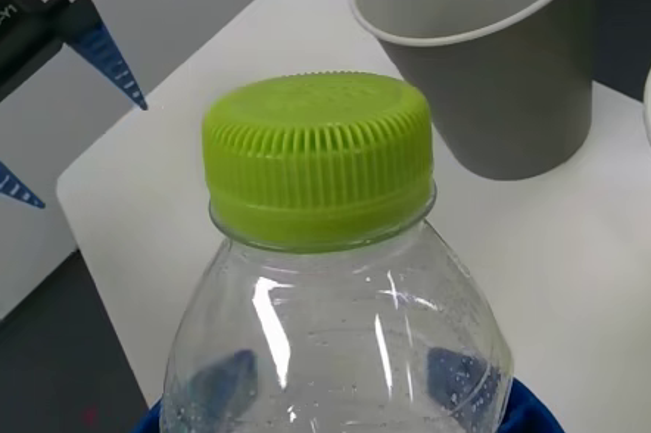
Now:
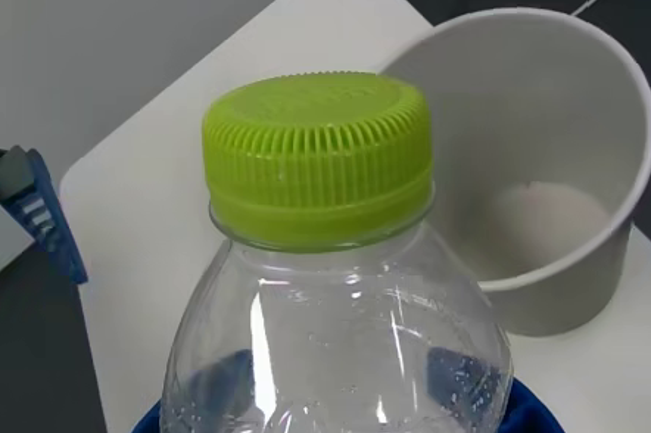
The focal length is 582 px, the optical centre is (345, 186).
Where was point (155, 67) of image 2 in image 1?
hidden
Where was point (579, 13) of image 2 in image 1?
hidden
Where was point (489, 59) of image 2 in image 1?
out of view
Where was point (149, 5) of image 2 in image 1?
hidden
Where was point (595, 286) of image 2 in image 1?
[577, 72]
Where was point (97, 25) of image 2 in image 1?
[68, 90]
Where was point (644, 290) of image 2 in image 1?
[615, 122]
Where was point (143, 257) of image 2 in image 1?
[154, 220]
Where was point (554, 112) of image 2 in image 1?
out of view
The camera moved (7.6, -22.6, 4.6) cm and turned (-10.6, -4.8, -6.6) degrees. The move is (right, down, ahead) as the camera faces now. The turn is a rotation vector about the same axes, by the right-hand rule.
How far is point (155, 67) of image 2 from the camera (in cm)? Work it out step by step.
Same point in image 1: hidden, so can't triangulate
Depth by eye ~ 179.2 cm
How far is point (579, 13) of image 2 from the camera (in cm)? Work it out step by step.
Same point in image 1: hidden, so can't triangulate
Depth by eye ~ 150.1 cm
